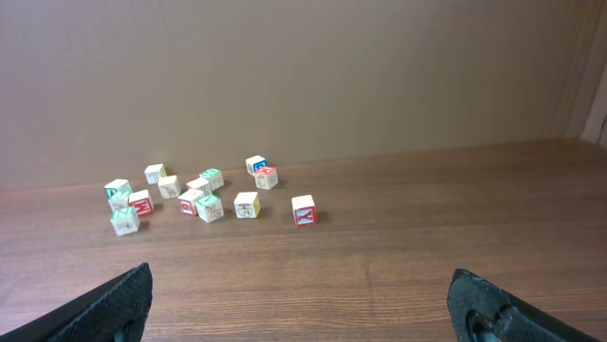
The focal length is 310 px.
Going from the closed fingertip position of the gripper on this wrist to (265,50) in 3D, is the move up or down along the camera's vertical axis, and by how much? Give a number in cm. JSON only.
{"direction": "up", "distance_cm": 24.7}

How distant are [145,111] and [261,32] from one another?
274mm

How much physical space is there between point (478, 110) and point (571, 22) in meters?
0.20

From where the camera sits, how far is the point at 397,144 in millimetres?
627

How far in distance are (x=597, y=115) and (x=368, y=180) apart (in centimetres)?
46.2

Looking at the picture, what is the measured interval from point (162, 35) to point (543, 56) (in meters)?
0.68

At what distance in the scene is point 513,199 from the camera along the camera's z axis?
1.459 ft

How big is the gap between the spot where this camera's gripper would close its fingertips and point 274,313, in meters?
0.24

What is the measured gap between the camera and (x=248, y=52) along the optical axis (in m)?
0.55

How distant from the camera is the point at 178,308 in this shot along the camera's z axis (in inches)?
13.05

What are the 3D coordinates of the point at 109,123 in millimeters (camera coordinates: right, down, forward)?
(-382, -93, 610)

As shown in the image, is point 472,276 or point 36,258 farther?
point 36,258

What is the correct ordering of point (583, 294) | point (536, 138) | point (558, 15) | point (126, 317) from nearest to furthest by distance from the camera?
1. point (126, 317)
2. point (583, 294)
3. point (558, 15)
4. point (536, 138)

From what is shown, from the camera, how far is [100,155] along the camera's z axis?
641mm

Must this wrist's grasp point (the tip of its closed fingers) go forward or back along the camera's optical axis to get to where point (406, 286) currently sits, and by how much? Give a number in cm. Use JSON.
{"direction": "forward", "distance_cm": 23.0}

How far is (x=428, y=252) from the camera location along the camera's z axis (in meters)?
0.37

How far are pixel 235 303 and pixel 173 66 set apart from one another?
43.6 cm

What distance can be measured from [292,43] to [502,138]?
458 mm

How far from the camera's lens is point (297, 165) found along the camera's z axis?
63.1 centimetres

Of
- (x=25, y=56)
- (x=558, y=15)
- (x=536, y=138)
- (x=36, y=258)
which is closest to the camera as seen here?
(x=36, y=258)

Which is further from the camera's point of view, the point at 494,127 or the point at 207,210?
the point at 494,127

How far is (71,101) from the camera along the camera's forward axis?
590mm

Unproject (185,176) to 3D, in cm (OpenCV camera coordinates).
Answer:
(-24.1, 1.2, 64.5)

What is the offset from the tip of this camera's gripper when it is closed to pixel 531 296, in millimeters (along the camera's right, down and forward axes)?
(226, 88, 202)

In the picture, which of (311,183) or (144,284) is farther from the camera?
(311,183)

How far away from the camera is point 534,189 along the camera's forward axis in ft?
1.52

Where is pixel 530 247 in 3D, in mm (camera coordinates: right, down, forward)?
(269, 90, 356)
